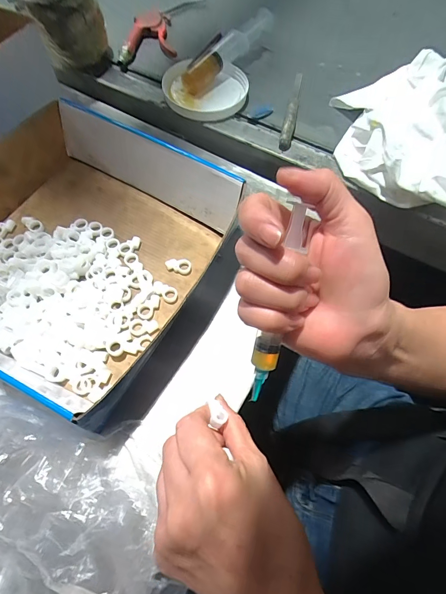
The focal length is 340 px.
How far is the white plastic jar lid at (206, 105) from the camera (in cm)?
51.4
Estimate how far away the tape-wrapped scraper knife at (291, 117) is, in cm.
50.4
